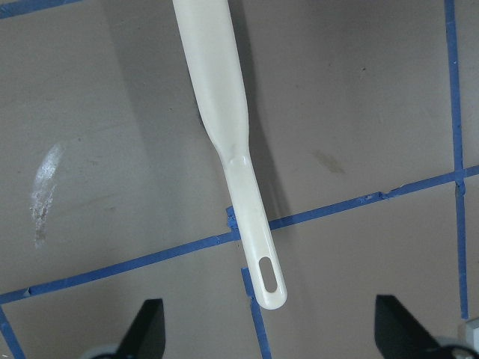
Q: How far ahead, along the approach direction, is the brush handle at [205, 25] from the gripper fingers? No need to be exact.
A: approx. 4in
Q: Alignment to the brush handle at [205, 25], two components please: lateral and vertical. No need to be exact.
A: 1in left, 6in up
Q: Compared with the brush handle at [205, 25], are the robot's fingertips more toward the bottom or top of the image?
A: bottom
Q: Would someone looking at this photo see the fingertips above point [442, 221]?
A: no
